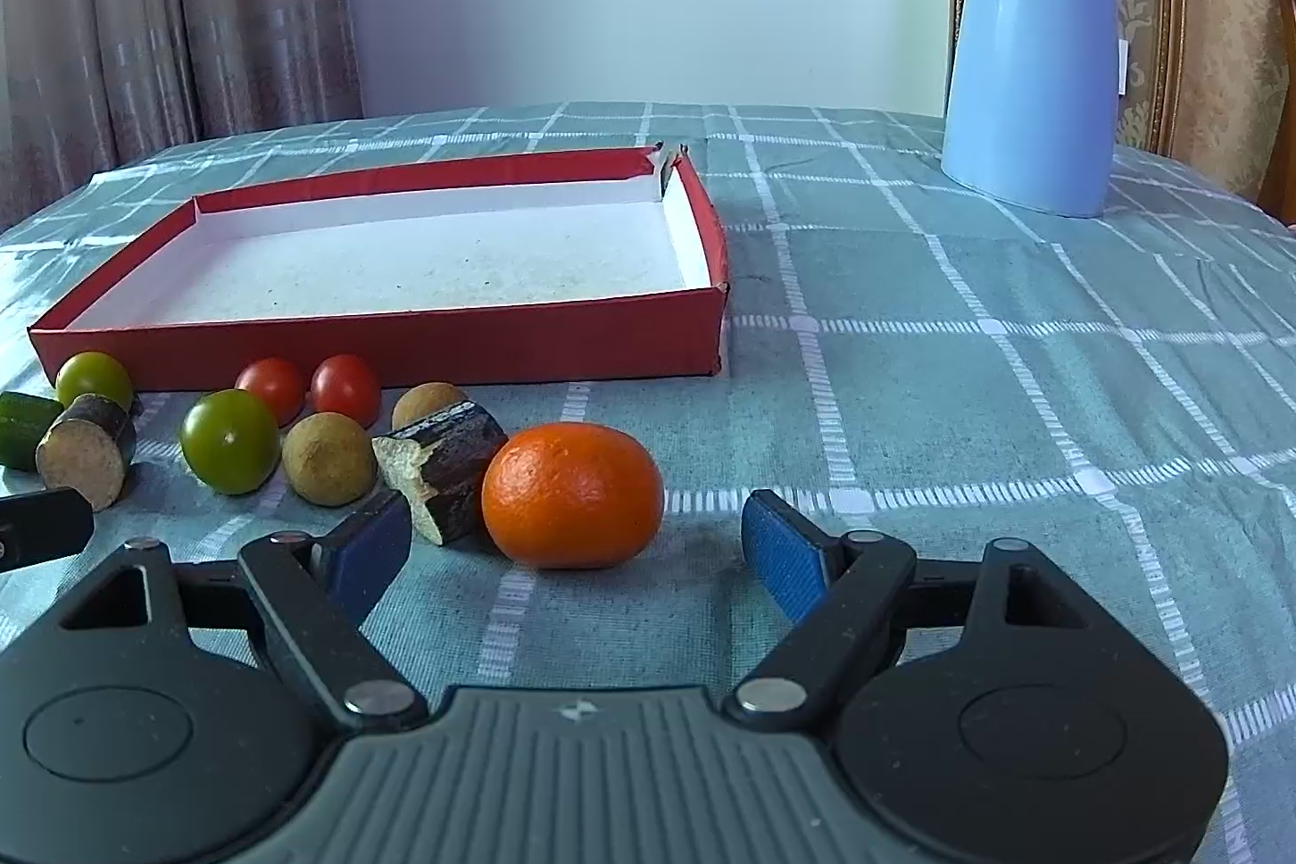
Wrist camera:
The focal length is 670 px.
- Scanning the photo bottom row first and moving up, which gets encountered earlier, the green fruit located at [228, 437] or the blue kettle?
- the green fruit
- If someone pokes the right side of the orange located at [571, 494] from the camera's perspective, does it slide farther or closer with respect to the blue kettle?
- farther
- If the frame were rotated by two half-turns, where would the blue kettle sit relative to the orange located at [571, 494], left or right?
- right
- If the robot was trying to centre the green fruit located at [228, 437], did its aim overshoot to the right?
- yes
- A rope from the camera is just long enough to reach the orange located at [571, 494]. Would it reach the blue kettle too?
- no
